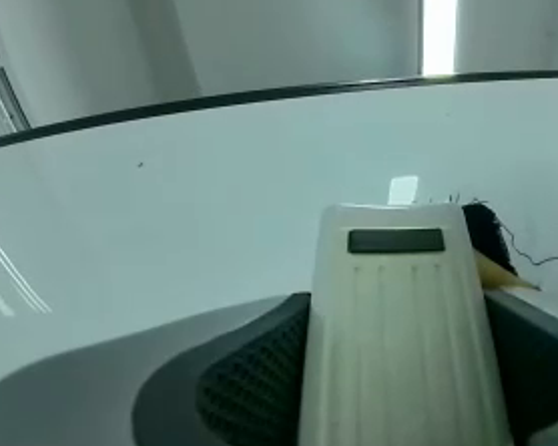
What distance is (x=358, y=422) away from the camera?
0.092m

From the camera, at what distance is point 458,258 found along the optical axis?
0.096 metres

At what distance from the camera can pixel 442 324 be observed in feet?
0.309

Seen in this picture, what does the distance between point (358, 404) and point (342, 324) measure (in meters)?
0.027

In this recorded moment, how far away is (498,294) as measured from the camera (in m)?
0.086

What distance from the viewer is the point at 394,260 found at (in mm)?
104

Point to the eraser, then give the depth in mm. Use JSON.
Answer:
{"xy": [398, 394], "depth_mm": 91}

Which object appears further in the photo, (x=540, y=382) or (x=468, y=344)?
(x=468, y=344)

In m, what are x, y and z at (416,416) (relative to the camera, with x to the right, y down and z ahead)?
(0.038, 0.063, 0.085)

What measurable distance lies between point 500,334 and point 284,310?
2.89 inches

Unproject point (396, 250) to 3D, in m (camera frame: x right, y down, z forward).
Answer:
(0.041, 0.011, 0.104)

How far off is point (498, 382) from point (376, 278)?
55mm

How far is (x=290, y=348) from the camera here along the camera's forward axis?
10.5 centimetres

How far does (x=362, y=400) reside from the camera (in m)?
0.095

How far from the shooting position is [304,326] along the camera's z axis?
11.0cm

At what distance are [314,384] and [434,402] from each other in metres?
0.040
